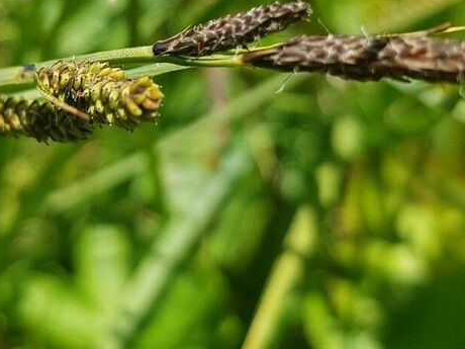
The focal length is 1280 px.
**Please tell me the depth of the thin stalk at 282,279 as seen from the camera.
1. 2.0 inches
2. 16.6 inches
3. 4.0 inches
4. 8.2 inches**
4.

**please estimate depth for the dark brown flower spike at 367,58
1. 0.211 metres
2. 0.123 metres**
2.

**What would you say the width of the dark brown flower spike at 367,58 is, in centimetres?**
0.4 centimetres

